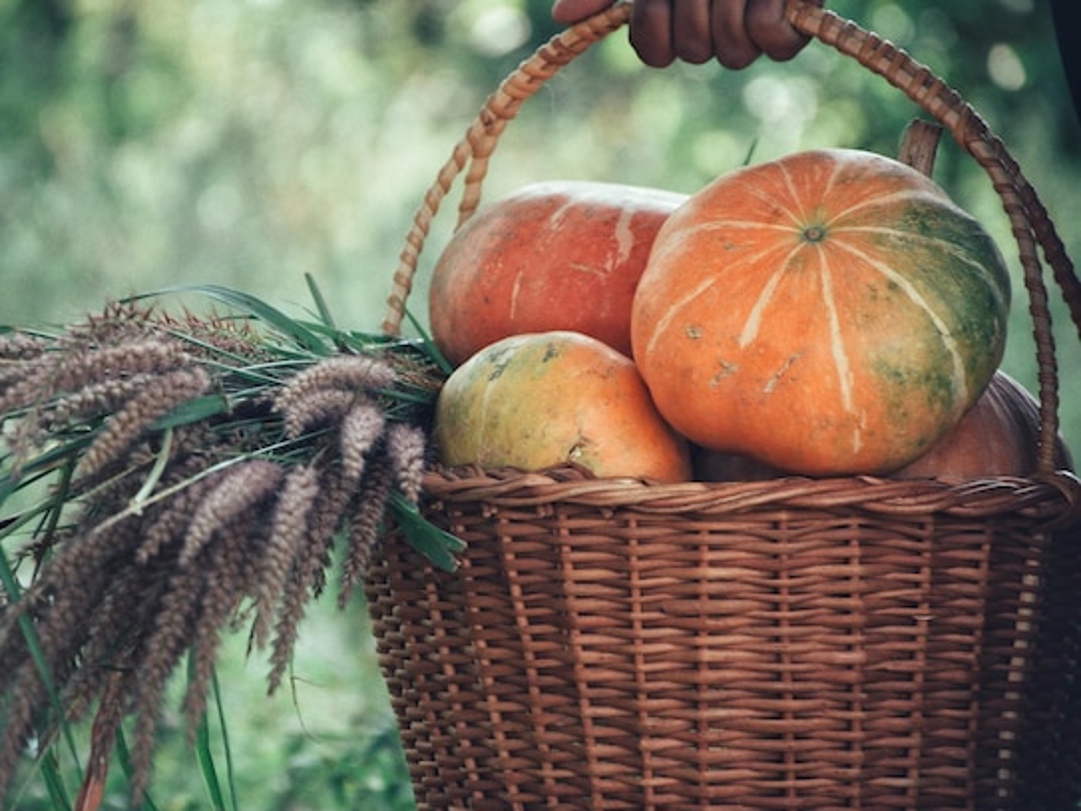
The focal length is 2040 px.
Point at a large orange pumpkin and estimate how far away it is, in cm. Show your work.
Position in the image: (819, 313)
Edge pixels: (632, 329), (1006, 297)
Apparent size = sqrt((1006 - 632)**2 + (329 - 297)**2) = 375 px
Real size ~ 18.0 cm
Depth = focal length * real size / apparent size = 2040 * 18.0 / 375 = 97.9 cm
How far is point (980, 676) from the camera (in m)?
0.969
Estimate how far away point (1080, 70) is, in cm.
103.8
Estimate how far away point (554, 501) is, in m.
0.943
